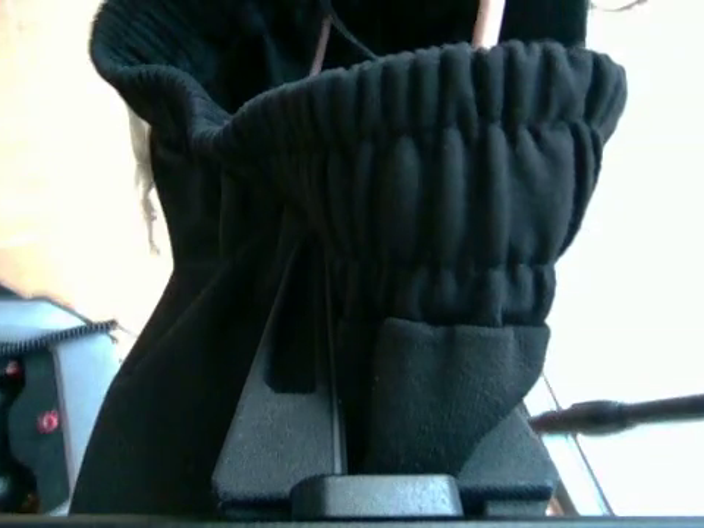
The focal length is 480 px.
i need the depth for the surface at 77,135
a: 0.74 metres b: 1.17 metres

b

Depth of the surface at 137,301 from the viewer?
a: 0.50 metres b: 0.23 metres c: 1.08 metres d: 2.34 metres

c

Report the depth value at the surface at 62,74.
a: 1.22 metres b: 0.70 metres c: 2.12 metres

a

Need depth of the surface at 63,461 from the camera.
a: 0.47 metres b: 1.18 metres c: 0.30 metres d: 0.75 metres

d

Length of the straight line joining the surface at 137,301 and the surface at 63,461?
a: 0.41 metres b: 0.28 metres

a

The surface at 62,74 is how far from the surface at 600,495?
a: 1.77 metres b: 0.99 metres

a

